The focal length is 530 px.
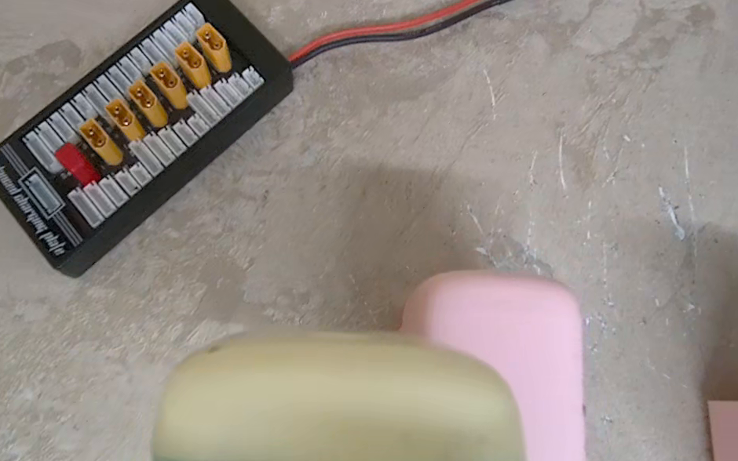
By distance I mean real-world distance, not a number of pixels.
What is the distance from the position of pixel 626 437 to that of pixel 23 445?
26.9 centimetres

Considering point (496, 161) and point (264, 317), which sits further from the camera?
point (496, 161)

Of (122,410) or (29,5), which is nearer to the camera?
(122,410)

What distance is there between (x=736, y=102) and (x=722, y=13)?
0.050 metres

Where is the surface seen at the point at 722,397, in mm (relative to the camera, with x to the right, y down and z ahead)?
(158, 71, 244)

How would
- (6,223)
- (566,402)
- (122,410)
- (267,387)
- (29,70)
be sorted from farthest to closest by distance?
(29,70)
(6,223)
(122,410)
(566,402)
(267,387)

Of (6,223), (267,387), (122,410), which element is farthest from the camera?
(6,223)

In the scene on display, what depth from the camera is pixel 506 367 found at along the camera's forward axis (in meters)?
0.166

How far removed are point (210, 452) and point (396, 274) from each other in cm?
19.0

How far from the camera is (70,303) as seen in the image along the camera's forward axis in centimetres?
24.1

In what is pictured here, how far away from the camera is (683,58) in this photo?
0.295 meters

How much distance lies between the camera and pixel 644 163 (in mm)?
276

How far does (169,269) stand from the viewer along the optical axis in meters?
0.248

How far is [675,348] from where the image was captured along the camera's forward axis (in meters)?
0.250

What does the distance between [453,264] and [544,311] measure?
87mm

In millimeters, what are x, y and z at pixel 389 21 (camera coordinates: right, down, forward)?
(10, -105, 293)

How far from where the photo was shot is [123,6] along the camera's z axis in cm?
28.7

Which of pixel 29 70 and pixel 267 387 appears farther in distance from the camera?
pixel 29 70

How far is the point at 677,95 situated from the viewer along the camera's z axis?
288 millimetres

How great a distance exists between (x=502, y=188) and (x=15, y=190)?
0.232 meters

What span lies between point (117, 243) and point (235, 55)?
10.5 centimetres

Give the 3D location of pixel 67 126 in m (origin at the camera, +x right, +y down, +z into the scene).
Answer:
(-0.145, -0.046, 0.247)

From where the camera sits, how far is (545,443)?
0.161m
